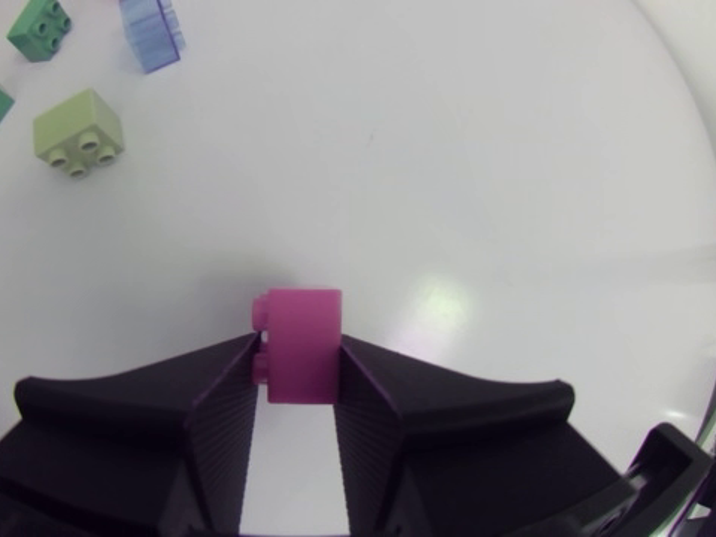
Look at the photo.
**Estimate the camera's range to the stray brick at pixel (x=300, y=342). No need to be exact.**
Approx. 3 in

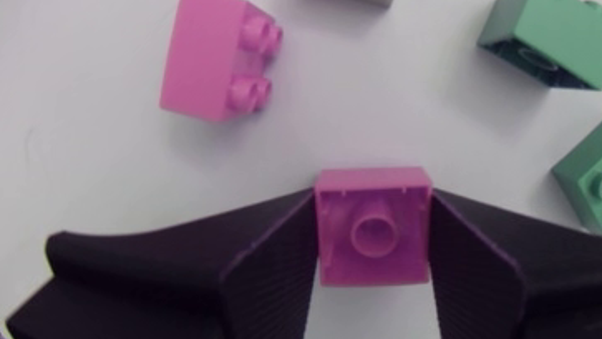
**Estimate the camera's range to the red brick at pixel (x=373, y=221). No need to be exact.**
Approx. 4 in

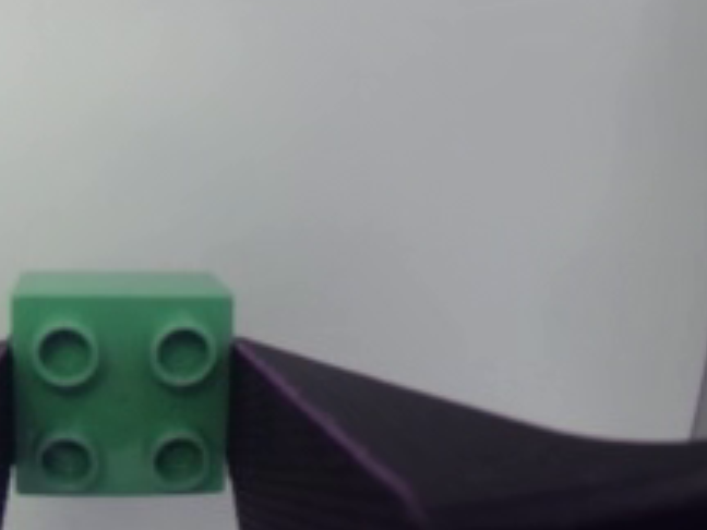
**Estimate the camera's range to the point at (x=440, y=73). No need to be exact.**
Approx. 6 in

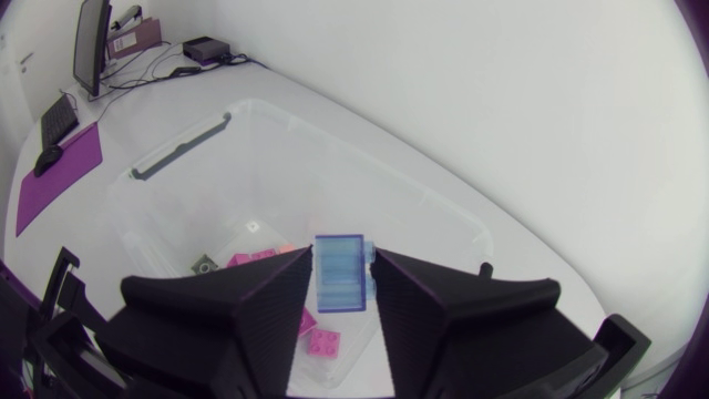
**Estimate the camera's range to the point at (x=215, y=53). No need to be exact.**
Approx. 28 in

